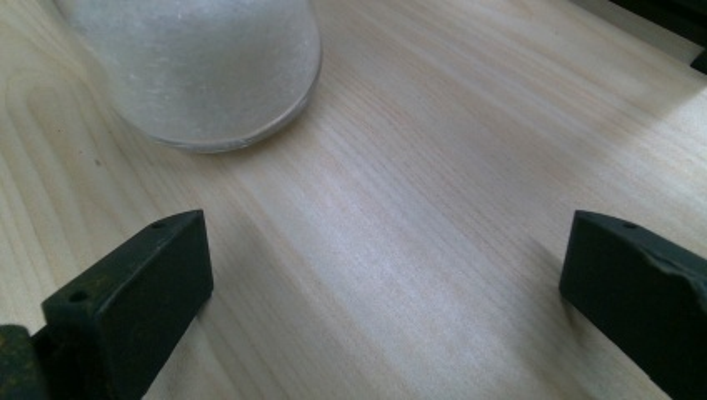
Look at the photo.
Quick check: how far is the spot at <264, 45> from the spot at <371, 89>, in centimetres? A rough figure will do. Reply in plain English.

Straight-line distance, the spot at <264, 45> to the spot at <371, 89>: 7 cm.

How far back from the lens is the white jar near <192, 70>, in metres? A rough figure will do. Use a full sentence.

The distance between the lens and the white jar near <192, 70> is 0.12 m.

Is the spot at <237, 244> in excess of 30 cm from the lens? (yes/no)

No.

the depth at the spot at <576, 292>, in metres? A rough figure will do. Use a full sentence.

In this image, the depth of the spot at <576, 292> is roughly 0.09 m.

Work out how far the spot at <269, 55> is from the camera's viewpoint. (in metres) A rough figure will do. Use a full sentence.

The distance from the camera to the spot at <269, 55> is 0.12 m.

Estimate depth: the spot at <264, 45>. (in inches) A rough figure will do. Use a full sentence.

The camera is separated from the spot at <264, 45> by 5 in.

